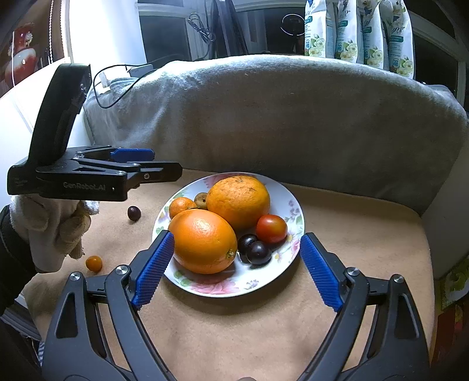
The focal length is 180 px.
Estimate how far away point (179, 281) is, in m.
0.152
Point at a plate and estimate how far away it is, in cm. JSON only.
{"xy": [240, 279], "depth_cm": 15.6}
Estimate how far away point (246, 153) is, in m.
0.250
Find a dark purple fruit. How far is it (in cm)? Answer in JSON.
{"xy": [259, 254], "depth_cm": 16.4}
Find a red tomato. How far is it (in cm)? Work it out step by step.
Location: (271, 229)
Edge pixels: (256, 227), (287, 231)
Apparent size = √((287 - 256)² + (231 - 227)²) = 31 px
Real size ≈ 3.2 cm
Depth = focal length × real size / apparent size = 180 × 3.2 / 31 = 18.6 cm
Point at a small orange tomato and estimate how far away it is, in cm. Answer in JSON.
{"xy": [93, 262], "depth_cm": 18.0}
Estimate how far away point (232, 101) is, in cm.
20.6
